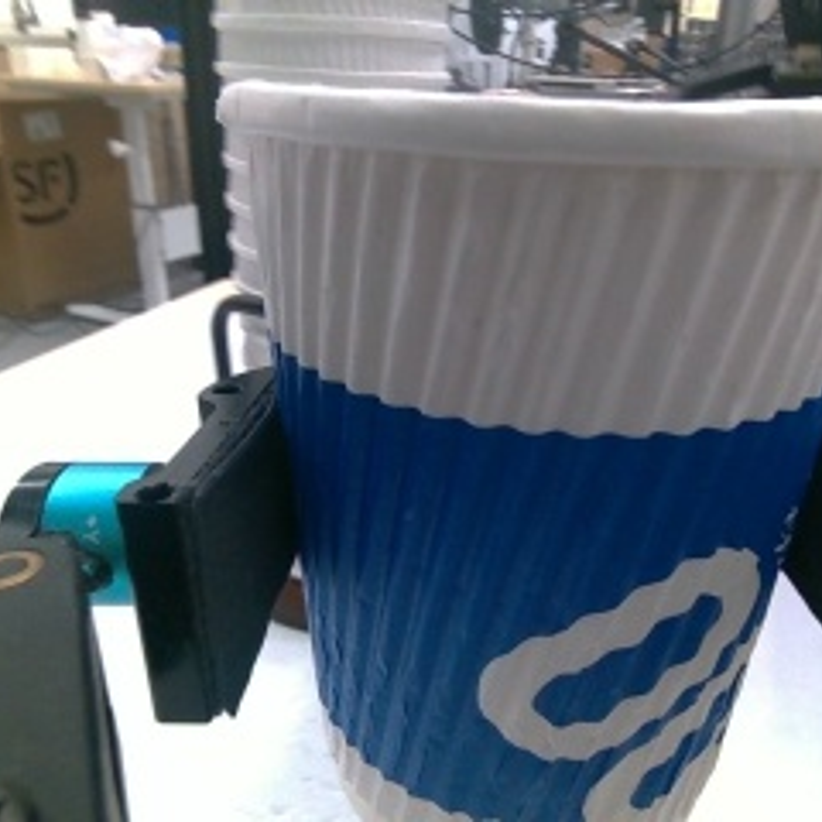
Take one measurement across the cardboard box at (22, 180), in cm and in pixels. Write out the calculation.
Physical span ≈ 61.6 cm
Endpoints: (3, 103), (53, 305)
Span in the image = √((53 - 3)² + (305 - 103)²) = 208 px
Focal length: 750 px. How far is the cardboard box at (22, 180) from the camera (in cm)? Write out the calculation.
Depth = focal length · physical span / span in the image = 750 · 61.6 / 208 = 222.1 cm
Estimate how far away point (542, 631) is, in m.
0.067
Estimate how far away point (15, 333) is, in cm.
227.1
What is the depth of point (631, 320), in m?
0.054
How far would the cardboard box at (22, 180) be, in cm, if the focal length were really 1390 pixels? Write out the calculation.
Depth = focal length · physical span / span in the image = 1390 · 61.6 / 208 = 411.7 cm
